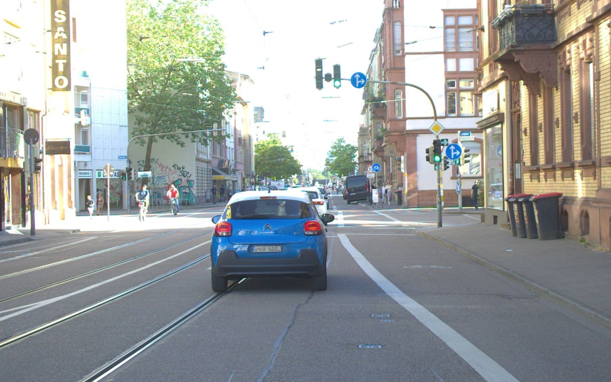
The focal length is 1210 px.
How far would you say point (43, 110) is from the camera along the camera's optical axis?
51.4 metres

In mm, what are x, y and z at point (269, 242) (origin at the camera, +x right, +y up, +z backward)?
(-504, -719, -16856)

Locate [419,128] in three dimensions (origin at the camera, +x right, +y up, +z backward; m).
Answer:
(7.14, 3.92, -75.90)

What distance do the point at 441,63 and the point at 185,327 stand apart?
6375cm

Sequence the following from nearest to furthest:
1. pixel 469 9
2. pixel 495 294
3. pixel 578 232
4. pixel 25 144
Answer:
pixel 495 294
pixel 578 232
pixel 25 144
pixel 469 9

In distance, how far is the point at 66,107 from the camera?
55549 mm

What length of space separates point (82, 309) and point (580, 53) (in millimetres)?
15534

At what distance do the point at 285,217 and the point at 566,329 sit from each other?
5045mm

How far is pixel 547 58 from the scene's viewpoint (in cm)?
2898

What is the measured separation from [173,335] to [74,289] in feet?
21.8

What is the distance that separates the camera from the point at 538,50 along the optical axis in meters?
29.0

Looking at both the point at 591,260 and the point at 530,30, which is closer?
the point at 591,260

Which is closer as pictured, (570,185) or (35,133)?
(570,185)

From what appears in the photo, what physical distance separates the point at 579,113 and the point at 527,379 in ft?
64.6

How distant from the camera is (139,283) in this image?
19.8 metres

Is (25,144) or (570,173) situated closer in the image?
(570,173)

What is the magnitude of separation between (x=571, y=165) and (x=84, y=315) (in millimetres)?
16206

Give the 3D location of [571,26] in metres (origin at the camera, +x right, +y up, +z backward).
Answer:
(6.29, 3.87, -28.54)

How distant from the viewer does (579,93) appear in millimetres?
28490

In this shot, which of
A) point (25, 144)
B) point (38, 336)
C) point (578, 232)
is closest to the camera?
point (38, 336)

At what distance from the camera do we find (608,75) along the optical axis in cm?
2404

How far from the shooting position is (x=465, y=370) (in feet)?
33.3

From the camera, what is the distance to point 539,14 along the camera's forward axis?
28844mm
